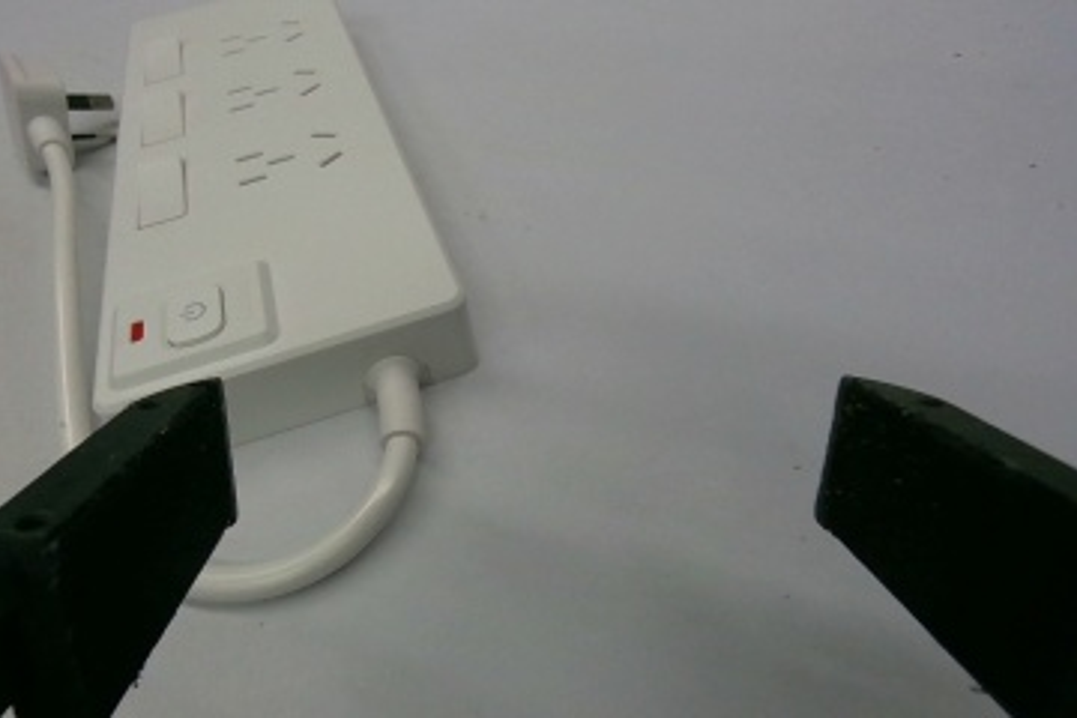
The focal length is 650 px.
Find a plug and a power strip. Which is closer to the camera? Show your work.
Plug: pixel (40, 106), depth: about 22.6 cm
Power strip: pixel (282, 279), depth: about 15.6 cm
Depths: 15.6 < 22.6
Closer to the camera: power strip
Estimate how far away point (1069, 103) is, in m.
0.201
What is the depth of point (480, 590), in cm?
12.8
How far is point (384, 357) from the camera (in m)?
0.150
